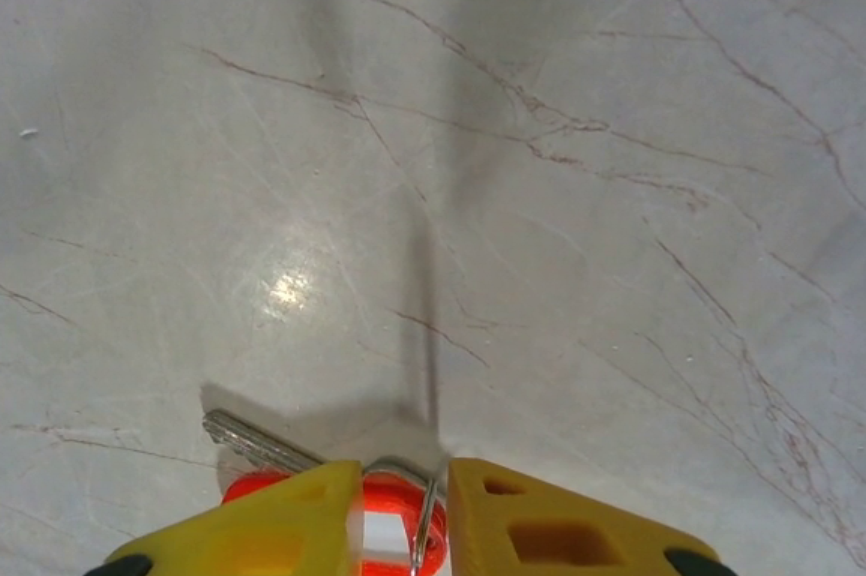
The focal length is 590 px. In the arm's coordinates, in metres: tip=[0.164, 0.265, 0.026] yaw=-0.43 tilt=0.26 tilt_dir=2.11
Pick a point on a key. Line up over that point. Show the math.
Key: pixel (398, 539)
Going straight down, the gripper lands at: (422, 433)
Gap right in the image: about -0.005 m
Gap up in the image: about -0.025 m
Image right, in the arm's axes = (cos(yaw), sin(yaw)) = (cos(-0.43), sin(-0.43)) = (0.909, -0.417)
Image up, in the arm's axes = (-sin(yaw), cos(yaw)) = (0.417, 0.909)
Move = gap right * image right + gap up * image up = -0.005 * (0.909, -0.417) + (-0.025) * (0.417, 0.909) = (-0.015, -0.021) m
Target = tip + move = (0.164, 0.265) + (-0.015, -0.021) = (0.149, 0.244) m
Length of the move = sqrt((-0.015)^2 + (-0.021)^2) = 0.026 m
Lined up before moving (within 0.02 m)? 0.026 >= 0.02, so no
